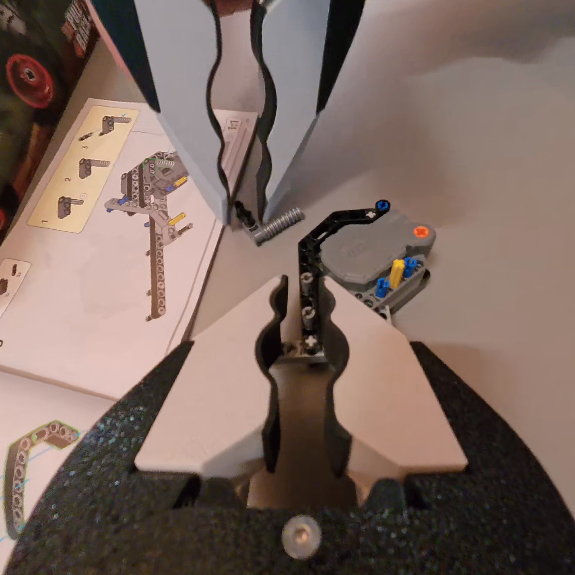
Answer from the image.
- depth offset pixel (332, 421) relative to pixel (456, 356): -0.076 m
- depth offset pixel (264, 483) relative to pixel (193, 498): 0.078 m
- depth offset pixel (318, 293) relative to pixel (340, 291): 0.025 m
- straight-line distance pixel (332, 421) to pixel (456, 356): 0.105 m
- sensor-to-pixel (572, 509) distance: 0.120 m
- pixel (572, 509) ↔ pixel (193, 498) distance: 0.158 m
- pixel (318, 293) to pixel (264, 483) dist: 0.088 m
